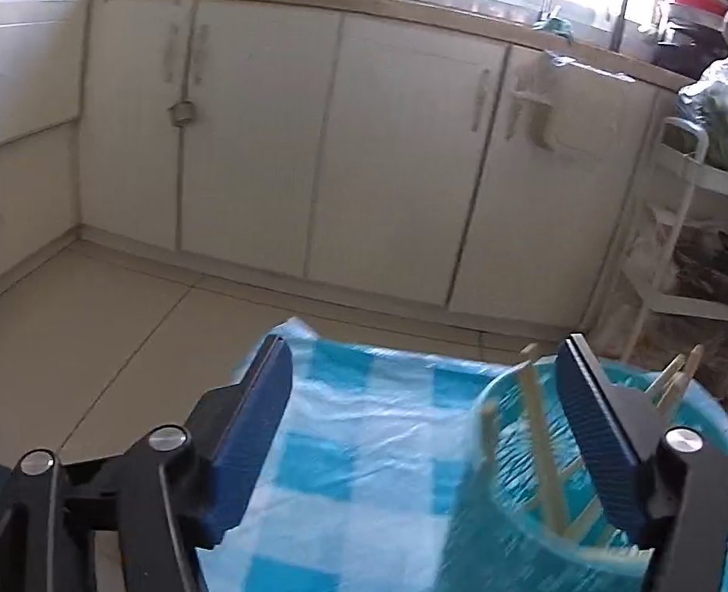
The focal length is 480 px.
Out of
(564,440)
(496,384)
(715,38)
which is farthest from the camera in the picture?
(715,38)

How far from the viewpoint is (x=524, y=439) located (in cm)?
23.1

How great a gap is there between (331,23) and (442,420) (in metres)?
0.875

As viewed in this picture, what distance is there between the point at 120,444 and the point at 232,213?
63.8cm

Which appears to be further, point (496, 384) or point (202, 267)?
point (202, 267)

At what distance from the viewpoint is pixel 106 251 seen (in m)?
1.309

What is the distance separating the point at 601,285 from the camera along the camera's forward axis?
3.624 ft

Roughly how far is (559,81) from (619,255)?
470 mm

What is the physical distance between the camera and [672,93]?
2.823ft

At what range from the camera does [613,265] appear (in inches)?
41.76

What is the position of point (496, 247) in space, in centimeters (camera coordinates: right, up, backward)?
(31.5, 11.2, -111.4)

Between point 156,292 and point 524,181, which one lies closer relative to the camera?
point 524,181

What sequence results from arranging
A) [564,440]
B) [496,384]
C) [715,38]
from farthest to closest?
1. [715,38]
2. [564,440]
3. [496,384]

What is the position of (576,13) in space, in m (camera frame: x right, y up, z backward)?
(0.694, 0.921, -1.279)

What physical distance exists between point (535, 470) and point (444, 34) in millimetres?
931

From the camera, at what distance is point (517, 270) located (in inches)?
44.83

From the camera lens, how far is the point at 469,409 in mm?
407

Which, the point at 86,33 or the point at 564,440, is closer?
the point at 564,440

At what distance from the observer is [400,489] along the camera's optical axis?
1.079 feet

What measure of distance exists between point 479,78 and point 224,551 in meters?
0.969

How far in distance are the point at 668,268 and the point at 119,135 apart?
136.3 centimetres

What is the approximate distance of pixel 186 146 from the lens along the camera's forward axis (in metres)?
1.103

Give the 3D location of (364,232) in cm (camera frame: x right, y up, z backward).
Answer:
(0.0, 15.3, -115.2)
